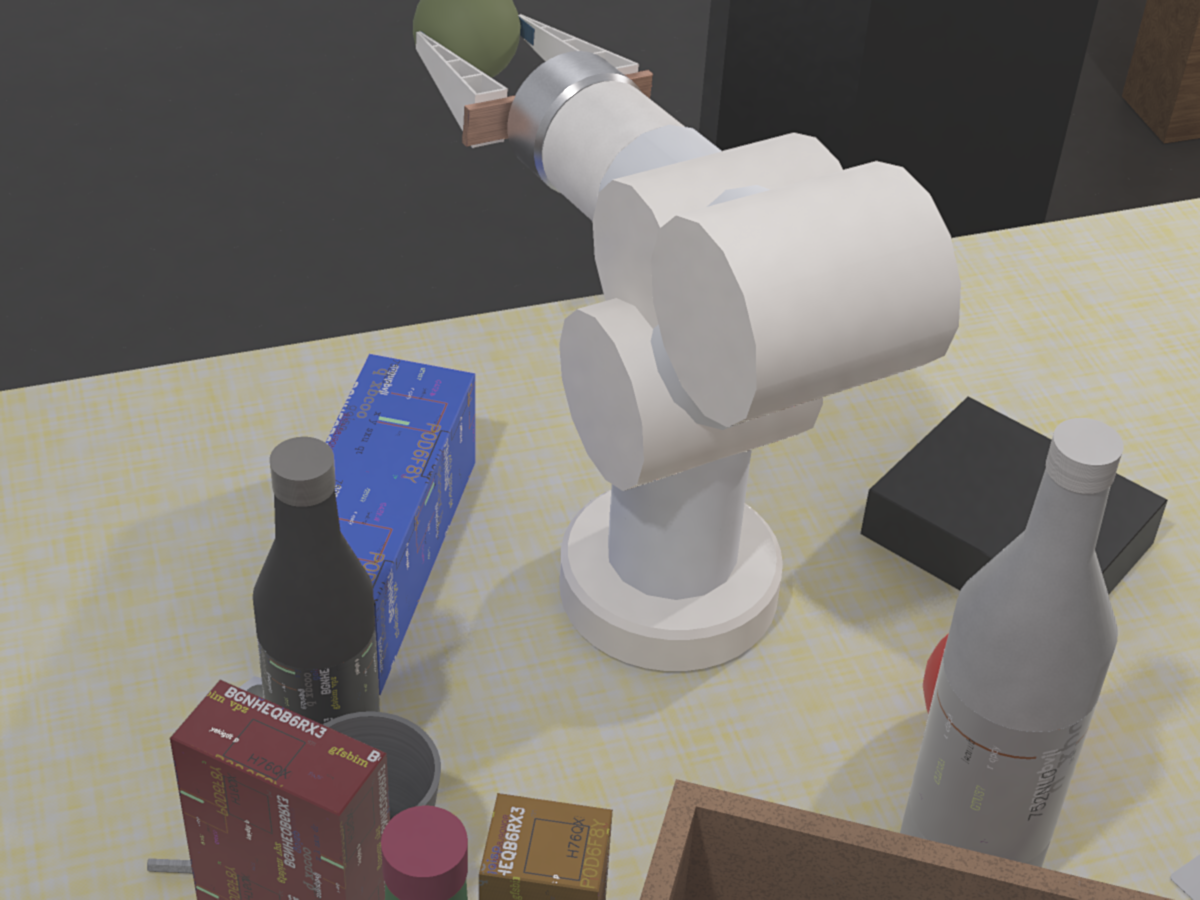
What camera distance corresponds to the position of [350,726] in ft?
3.248

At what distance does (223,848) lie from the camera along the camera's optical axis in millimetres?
912

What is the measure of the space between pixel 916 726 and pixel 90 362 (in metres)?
1.560

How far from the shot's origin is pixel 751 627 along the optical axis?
113.4 centimetres

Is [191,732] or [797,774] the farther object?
[797,774]

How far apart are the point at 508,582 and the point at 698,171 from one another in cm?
30.6

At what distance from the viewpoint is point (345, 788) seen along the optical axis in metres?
0.855

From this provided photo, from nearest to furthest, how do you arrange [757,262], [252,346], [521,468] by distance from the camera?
[757,262]
[521,468]
[252,346]

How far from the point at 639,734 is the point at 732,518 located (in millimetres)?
132

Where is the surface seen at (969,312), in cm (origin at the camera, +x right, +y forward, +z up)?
(26.2, 139.2, 9.7)

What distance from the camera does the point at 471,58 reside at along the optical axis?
3.929 feet

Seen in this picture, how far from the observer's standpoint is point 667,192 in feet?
3.230

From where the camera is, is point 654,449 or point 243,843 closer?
point 243,843

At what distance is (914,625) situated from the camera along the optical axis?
3.843 feet

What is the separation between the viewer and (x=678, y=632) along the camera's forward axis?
1.114m

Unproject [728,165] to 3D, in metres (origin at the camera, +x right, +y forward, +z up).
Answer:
(0.066, 1.004, 0.145)

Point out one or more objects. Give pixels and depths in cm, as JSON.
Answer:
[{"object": "bottle", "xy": [313, 595], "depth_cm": 95.3}]

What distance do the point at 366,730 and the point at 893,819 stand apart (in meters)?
0.293
